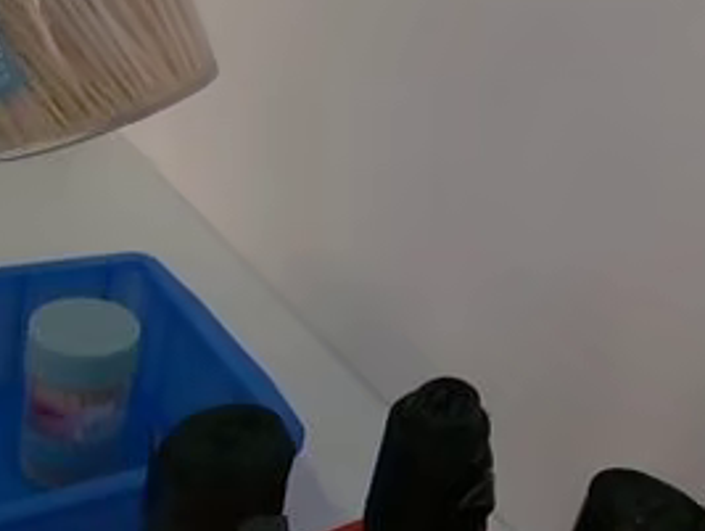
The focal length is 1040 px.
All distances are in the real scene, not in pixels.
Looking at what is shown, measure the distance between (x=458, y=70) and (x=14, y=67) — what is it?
40.1cm

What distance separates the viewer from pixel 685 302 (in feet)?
1.501

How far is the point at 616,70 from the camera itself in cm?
47.0

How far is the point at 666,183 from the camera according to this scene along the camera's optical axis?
45.7 cm

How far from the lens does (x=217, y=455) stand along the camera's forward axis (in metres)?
0.322

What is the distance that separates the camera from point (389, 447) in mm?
376

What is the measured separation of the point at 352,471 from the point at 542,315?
0.145 m

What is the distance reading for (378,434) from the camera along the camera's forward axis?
0.629 m

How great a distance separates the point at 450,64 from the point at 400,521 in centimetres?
27.4

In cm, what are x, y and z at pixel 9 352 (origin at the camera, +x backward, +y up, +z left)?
(-57.6, -4.5, 17.9)

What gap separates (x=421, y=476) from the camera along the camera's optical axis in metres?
0.369

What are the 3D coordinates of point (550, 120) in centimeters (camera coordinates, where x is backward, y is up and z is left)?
(-50.9, 7.3, -9.9)

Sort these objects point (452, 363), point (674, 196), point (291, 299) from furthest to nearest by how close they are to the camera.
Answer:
point (291, 299) → point (452, 363) → point (674, 196)

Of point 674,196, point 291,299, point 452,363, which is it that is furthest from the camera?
point 291,299

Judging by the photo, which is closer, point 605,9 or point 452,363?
point 605,9

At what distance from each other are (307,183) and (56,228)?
7.27 inches

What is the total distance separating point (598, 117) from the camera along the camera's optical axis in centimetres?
48.3

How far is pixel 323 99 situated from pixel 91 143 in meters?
0.281

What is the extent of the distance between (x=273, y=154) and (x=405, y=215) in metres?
0.143

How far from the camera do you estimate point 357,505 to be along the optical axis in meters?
0.568

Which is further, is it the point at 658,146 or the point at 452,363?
the point at 452,363

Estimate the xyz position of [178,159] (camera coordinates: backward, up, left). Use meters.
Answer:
(-0.827, 0.083, 0.133)

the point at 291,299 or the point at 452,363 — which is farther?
the point at 291,299
